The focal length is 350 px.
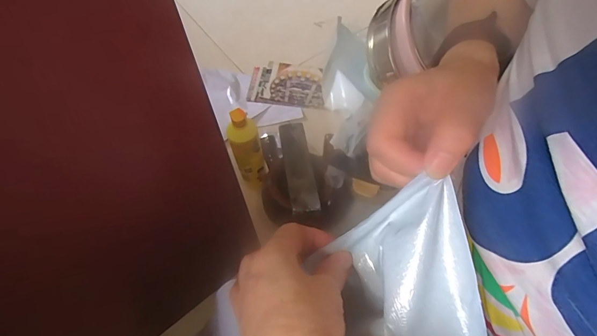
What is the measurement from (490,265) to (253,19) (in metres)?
1.101

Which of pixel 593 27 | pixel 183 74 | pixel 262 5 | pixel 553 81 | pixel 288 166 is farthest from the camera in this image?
pixel 262 5

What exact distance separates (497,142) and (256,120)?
70.7cm

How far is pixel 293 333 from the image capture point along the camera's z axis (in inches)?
6.20

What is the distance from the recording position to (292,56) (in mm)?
1020

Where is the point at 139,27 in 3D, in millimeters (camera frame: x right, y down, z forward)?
(-183, -162, 397)

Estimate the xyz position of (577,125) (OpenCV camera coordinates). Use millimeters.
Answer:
(143, -22, 177)

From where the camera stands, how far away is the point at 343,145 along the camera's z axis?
69.9cm

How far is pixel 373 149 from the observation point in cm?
20.7

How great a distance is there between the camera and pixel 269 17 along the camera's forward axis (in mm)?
1155

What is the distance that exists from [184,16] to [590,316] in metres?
1.170

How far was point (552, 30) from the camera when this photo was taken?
19.2cm

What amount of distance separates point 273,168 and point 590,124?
0.566 meters

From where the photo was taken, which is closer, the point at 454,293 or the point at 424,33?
the point at 454,293

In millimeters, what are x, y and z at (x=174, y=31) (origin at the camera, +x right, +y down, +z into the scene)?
(-149, -164, 417)

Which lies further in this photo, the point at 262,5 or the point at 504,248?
the point at 262,5

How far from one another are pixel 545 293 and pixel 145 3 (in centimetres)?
43.5

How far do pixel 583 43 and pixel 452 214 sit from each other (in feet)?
0.358

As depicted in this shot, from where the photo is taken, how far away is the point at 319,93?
0.927m

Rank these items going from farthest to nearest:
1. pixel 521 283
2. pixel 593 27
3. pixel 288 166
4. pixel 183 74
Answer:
pixel 288 166, pixel 183 74, pixel 521 283, pixel 593 27

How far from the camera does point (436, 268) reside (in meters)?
0.205

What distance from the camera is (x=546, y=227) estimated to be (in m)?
0.198

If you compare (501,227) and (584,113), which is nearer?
(584,113)
